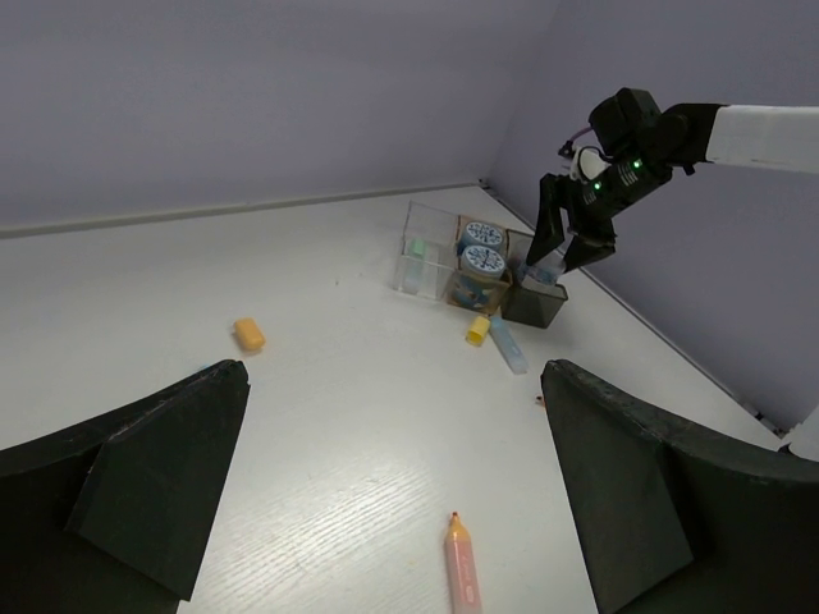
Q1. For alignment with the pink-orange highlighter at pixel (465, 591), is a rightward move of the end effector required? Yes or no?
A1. Yes.

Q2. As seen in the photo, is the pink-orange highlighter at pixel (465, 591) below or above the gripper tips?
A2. Below.

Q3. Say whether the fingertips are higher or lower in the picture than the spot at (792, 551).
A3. Higher.

